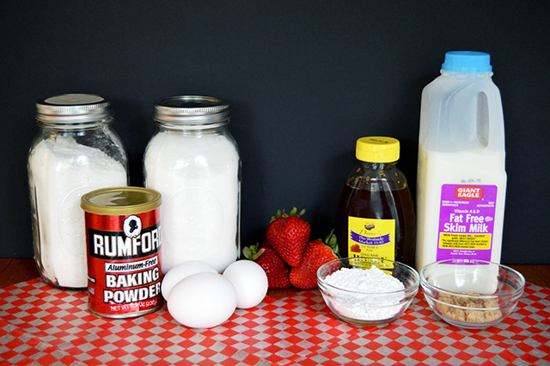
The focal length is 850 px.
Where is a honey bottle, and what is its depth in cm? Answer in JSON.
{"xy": [377, 205], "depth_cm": 79.7}
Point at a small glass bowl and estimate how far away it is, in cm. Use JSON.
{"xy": [371, 300], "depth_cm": 74.0}
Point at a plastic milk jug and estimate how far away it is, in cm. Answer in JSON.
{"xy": [461, 163], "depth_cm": 78.0}
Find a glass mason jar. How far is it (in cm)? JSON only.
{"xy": [67, 178], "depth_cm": 77.8}
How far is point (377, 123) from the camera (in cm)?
85.7
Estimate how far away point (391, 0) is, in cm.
82.5
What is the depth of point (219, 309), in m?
0.724
